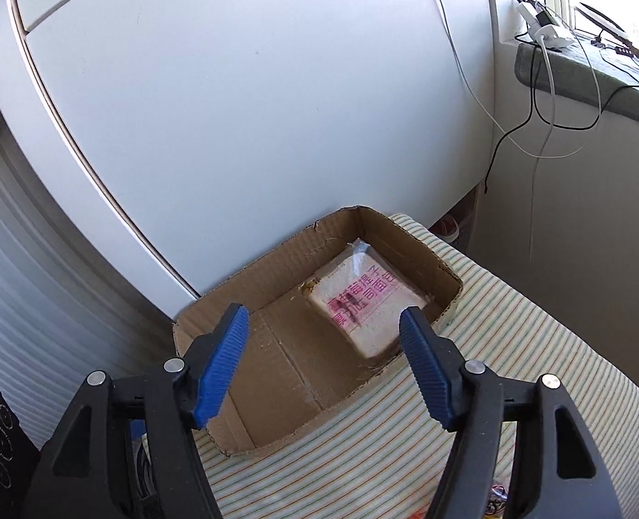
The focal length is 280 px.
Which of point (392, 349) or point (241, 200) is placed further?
point (241, 200)

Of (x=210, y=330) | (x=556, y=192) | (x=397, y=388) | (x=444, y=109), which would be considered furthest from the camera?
(x=556, y=192)

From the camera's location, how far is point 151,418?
0.053 metres

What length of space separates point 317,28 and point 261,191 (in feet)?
0.575

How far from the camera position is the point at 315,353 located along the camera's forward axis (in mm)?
282

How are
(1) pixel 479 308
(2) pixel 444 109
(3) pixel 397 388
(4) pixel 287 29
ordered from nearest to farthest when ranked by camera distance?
(4) pixel 287 29, (3) pixel 397 388, (1) pixel 479 308, (2) pixel 444 109

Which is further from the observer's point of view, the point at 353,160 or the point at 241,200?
the point at 353,160

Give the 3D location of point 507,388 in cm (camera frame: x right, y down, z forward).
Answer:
(5.7, 4.0, 6.6)

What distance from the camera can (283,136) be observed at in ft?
0.833

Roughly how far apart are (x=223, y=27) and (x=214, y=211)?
171mm

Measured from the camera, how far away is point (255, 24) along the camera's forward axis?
0.173 meters

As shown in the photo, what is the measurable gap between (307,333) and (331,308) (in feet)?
0.168

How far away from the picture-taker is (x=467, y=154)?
1.490ft

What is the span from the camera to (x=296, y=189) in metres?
0.298

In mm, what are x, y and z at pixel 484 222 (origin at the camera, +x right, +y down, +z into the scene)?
(412, -87, 621)

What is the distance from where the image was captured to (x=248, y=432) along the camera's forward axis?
240 mm

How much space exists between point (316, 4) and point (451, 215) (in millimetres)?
605

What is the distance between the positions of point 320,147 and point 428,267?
6.52 inches

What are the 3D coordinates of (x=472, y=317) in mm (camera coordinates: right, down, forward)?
(159, 63, 261)

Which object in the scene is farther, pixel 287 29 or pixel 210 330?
pixel 210 330

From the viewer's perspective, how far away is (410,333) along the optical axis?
3.96 inches

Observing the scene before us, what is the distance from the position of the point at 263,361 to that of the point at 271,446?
4.44 inches

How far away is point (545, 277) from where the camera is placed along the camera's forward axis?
0.503m
